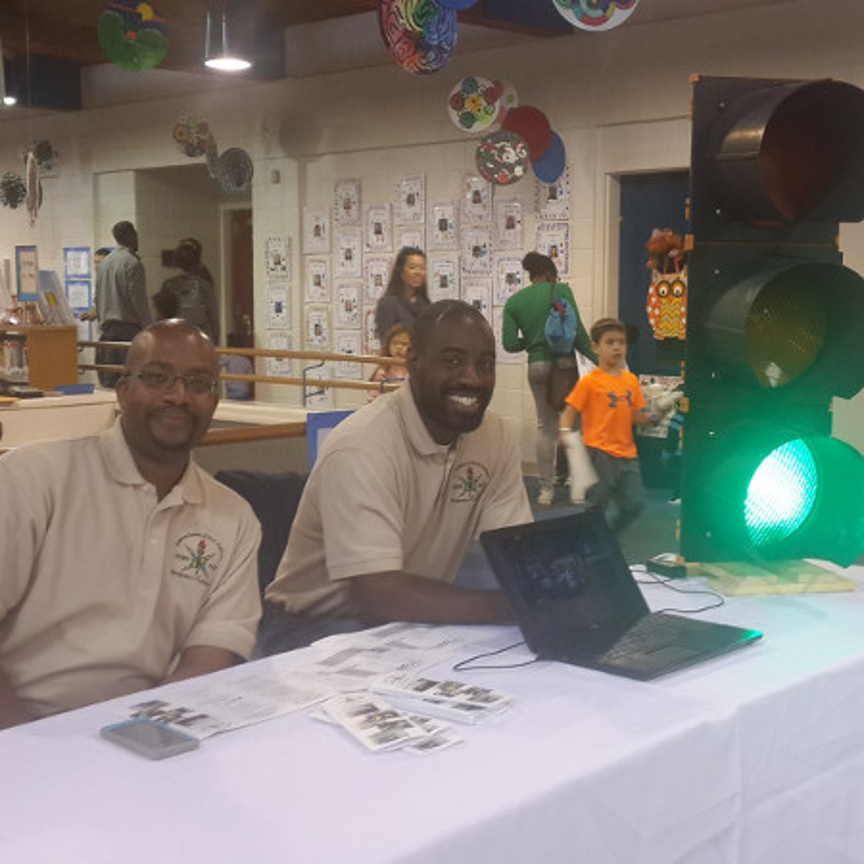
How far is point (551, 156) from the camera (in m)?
9.13
